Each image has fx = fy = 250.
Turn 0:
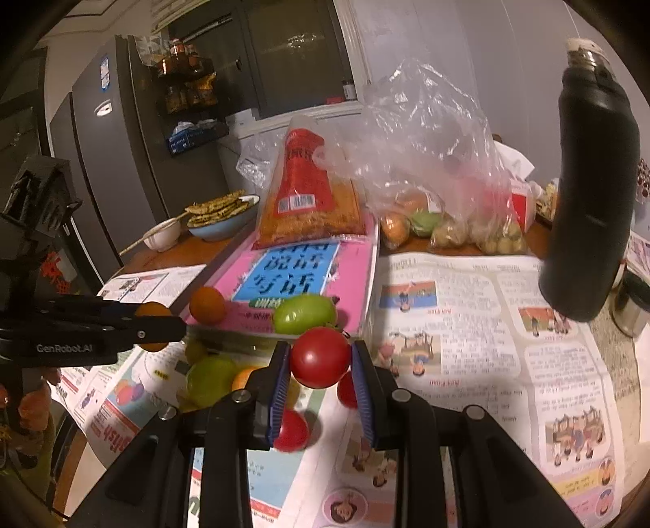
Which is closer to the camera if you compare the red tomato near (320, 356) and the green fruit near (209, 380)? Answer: The red tomato.
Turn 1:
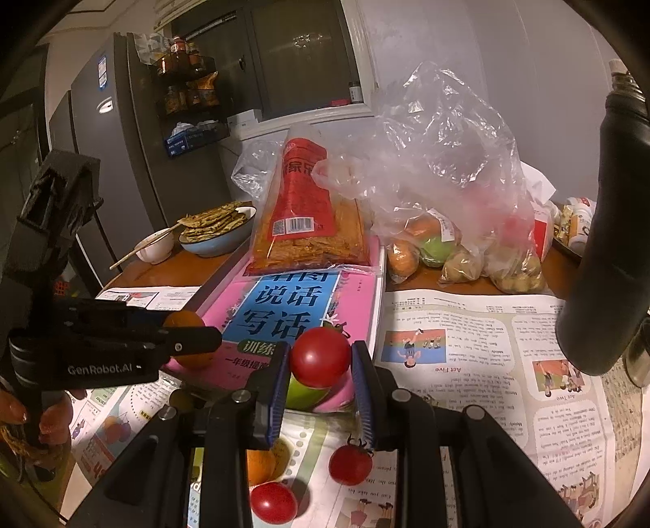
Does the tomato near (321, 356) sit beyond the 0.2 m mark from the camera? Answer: No.
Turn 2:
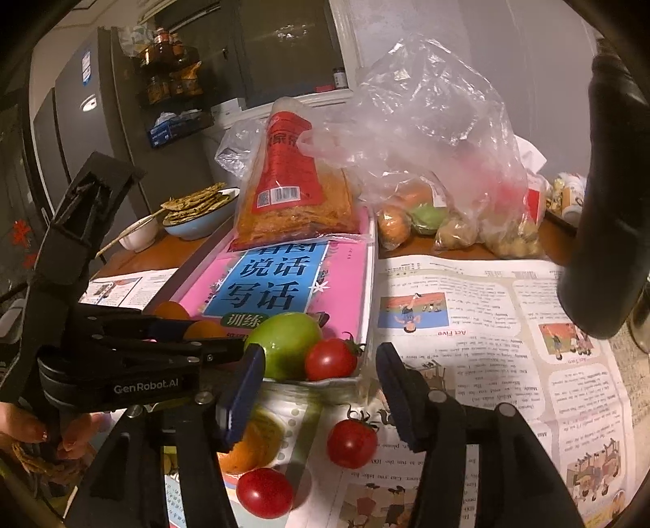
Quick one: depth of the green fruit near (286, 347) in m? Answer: 0.144 m.
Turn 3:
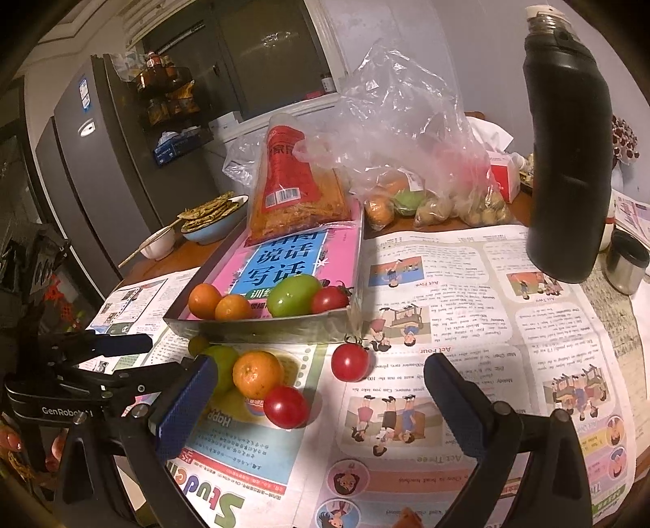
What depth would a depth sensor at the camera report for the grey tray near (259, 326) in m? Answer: 0.211 m.
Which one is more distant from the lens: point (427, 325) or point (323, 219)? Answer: Point (323, 219).
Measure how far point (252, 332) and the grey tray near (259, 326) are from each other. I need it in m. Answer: 0.015 m.
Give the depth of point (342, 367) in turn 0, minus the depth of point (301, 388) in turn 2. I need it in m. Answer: -0.023 m.
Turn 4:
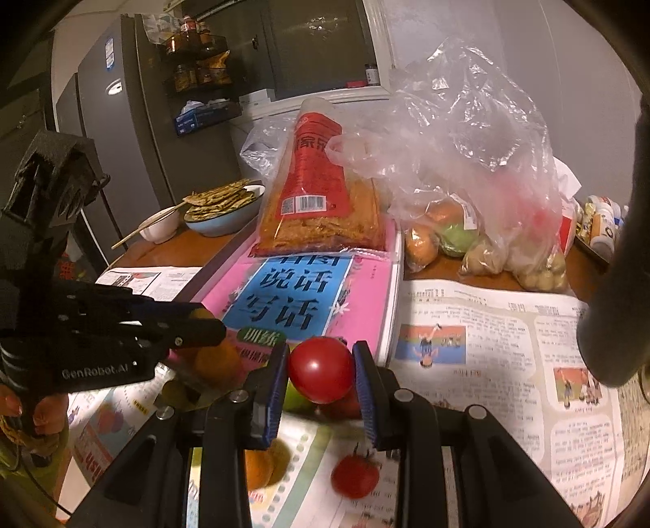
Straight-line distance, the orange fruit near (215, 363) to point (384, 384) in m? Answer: 0.134 m.
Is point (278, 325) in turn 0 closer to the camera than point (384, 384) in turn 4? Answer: No.
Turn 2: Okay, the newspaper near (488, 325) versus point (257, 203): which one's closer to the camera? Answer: The newspaper near (488, 325).
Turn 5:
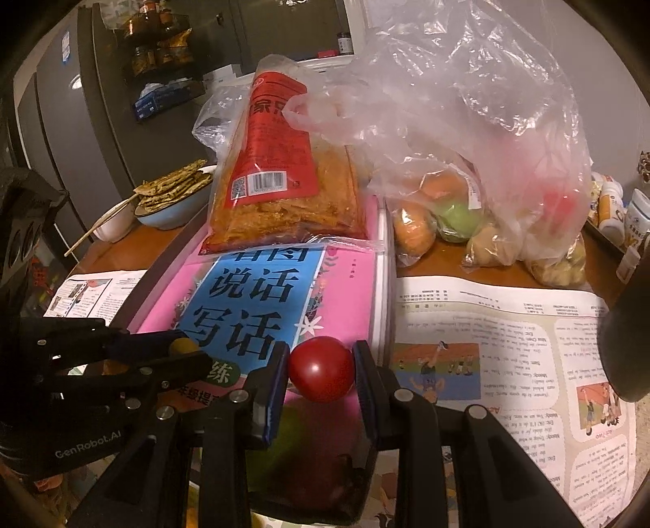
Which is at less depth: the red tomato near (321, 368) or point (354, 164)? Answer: The red tomato near (321, 368).
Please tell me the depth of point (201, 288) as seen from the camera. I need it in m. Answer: 0.220 m.
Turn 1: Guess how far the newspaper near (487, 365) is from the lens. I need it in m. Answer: 0.182 m.
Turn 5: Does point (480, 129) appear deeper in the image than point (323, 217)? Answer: No.
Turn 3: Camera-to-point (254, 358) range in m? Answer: 0.181 m.
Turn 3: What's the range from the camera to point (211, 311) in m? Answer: 0.255 m.
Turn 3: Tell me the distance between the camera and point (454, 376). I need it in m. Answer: 0.082 m.
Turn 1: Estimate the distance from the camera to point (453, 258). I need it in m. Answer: 0.284 m.
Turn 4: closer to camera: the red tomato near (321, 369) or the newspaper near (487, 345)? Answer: The red tomato.
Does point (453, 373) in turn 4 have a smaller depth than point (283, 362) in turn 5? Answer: No.
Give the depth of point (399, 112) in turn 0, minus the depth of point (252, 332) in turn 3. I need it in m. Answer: 0.051 m.
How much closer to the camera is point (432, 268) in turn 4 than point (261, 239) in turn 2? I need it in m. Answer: 0.044 m.
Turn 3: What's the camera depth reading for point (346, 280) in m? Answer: 0.265 m.
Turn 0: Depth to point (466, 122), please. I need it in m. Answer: 0.219 m.
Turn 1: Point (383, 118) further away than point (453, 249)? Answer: No.
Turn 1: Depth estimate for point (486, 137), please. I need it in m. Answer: 0.186 m.
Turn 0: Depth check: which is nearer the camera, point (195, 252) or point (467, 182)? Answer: Point (467, 182).
